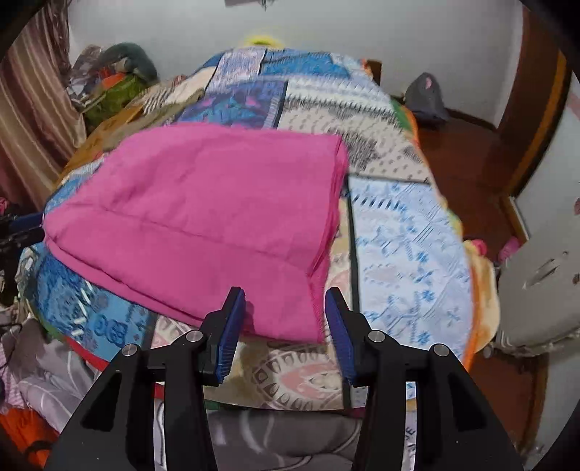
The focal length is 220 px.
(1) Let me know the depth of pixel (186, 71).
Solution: 127 cm.
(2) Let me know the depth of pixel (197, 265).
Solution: 13 cm.
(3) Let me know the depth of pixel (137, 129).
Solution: 44 cm.
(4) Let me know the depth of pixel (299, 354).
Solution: 14 cm.
